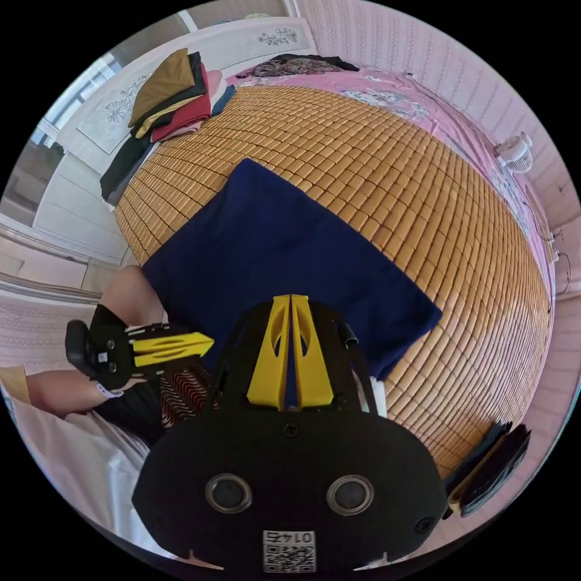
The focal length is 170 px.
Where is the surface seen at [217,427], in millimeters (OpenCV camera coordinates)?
(-24, 43, 43)

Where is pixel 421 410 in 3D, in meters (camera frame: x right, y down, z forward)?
(0.247, 0.217, 0.219)

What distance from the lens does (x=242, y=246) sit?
0.296 meters

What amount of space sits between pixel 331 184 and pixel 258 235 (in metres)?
0.188

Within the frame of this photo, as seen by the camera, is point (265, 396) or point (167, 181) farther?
point (167, 181)

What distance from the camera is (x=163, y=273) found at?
0.315 metres

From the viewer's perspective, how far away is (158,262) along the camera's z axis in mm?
320

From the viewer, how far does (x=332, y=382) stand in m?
0.063

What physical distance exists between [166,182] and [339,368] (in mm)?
626

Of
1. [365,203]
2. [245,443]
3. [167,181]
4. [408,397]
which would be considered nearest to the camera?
[245,443]

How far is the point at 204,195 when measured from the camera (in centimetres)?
33.2

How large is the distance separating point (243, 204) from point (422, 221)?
371mm

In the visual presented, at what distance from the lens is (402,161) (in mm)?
290

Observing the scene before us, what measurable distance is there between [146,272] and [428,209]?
2.188 ft

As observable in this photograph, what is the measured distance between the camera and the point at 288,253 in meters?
0.284

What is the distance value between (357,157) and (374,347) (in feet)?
1.357

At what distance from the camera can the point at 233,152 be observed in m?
0.345

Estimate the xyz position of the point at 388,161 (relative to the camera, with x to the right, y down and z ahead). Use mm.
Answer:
(237, -323, 294)

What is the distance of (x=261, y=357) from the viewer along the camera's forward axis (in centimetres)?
7.3

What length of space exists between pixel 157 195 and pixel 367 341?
64.8 centimetres

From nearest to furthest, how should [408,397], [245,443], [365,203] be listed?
[245,443] → [408,397] → [365,203]

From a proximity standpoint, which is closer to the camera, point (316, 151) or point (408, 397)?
point (408, 397)

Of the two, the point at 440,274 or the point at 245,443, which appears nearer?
the point at 245,443
